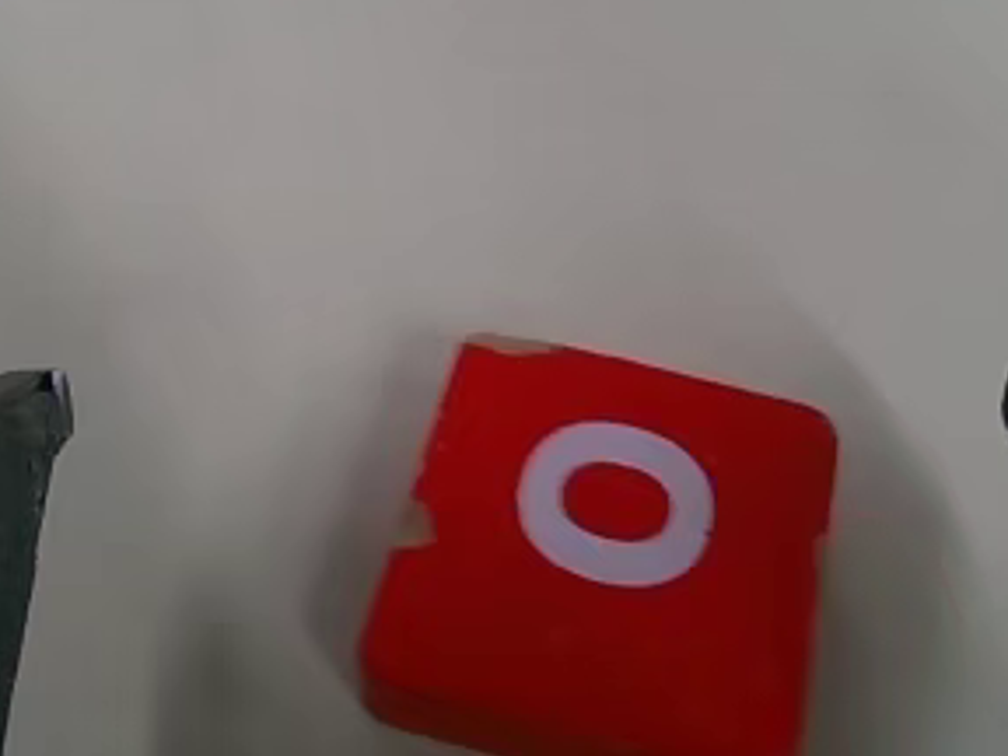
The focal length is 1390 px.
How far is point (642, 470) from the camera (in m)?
0.11
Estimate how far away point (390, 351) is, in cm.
12.1
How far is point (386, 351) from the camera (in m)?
0.12
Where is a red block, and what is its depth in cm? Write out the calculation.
Pixel: (600, 589)
Endpoints: (410, 515), (813, 624)
Apparent span = √((813 - 410)² + (624 - 515)²) = 417 px
Actual span ≈ 3.1 cm
Distance = focal length · actual span / apparent span = 1390 · 3.1 / 417 = 10.3 cm
